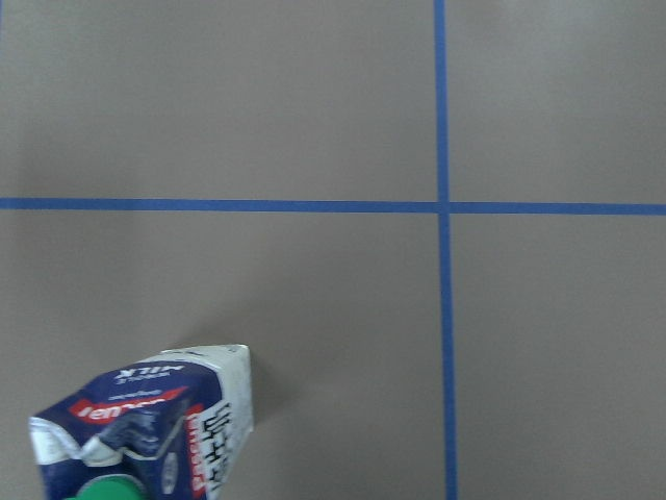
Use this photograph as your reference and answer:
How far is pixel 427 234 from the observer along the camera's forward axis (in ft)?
1.40

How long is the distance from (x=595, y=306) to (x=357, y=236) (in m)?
0.22

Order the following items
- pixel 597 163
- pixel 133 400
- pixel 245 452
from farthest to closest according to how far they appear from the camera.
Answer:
pixel 597 163 > pixel 245 452 > pixel 133 400

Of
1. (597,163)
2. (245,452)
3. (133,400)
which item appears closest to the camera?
(133,400)

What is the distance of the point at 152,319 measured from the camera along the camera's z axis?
0.41m

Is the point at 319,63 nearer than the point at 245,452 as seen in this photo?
No

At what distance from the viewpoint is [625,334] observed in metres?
0.42

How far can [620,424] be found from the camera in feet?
1.36

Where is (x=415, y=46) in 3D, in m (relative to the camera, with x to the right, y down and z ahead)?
(0.075, -0.187, 0.439)

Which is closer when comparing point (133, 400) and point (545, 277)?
point (133, 400)

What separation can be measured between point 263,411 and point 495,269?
0.23 meters

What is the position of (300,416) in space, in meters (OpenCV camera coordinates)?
(-0.028, 0.138, 0.410)

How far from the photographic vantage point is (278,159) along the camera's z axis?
0.43 metres

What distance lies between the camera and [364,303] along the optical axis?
16.51 inches

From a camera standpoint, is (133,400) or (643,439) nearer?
(133,400)

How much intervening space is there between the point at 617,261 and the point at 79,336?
472mm

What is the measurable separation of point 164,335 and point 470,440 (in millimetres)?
275

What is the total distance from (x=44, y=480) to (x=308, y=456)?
23.2cm

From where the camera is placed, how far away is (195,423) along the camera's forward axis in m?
0.27

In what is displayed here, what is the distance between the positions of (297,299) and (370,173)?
0.13m

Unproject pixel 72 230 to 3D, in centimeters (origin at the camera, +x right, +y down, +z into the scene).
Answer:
(-22.6, -1.9, 41.8)

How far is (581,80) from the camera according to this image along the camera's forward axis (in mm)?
440

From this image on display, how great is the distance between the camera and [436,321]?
420 mm
